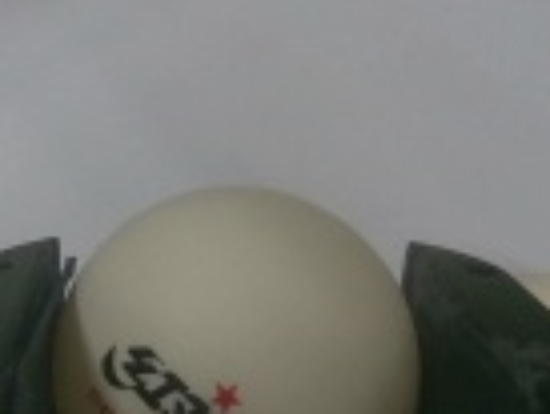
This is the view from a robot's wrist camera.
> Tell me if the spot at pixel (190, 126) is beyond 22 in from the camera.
no
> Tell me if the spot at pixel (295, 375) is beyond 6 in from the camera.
no
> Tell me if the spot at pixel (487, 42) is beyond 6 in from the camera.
yes
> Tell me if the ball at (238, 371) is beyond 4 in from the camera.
no
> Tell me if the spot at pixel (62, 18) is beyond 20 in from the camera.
no
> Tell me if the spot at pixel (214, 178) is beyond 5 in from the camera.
yes
